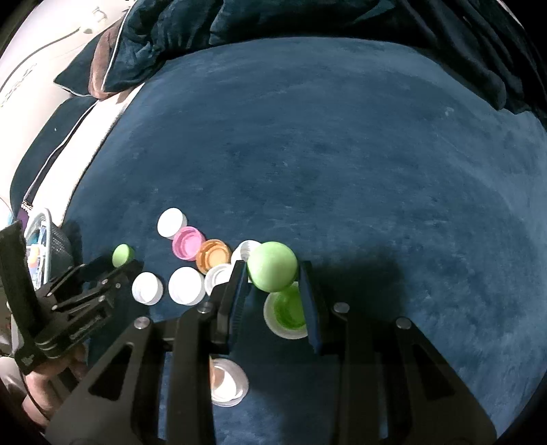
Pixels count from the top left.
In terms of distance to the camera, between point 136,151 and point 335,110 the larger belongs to point 136,151.
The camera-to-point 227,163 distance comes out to 0.213 meters.
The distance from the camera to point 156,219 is 0.208 meters.
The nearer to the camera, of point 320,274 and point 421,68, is point 320,274.
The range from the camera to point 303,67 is 0.260 meters.
